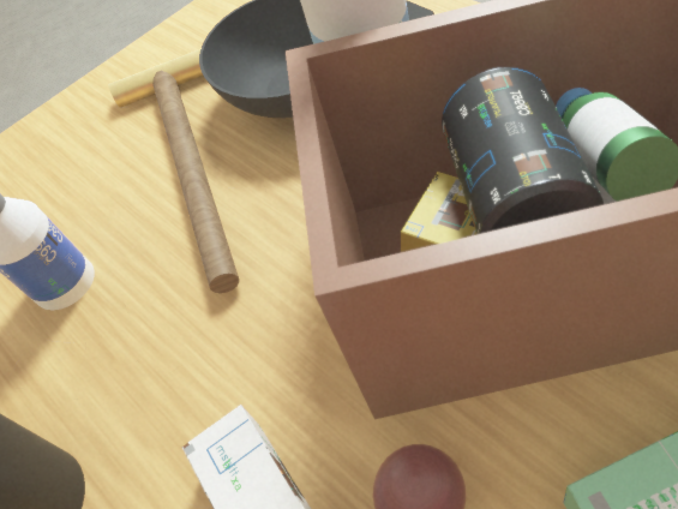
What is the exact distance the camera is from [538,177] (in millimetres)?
343

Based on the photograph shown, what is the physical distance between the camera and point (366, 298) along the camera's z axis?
33.0 cm

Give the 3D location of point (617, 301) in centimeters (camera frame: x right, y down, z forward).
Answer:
(16.3, 2.8, 36.8)

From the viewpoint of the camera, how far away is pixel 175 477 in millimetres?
467

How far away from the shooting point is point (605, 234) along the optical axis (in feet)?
1.021

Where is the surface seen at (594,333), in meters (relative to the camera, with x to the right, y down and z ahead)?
(0.160, 0.049, 0.396)

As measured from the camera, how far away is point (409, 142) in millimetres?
504

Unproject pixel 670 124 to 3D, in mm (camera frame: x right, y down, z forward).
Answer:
(275, -108, 516)

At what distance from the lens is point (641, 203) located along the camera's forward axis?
12.20 inches

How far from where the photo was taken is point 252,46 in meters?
0.698

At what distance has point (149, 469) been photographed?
0.475 m

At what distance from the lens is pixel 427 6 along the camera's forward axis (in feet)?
2.350

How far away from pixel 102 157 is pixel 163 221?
0.128m
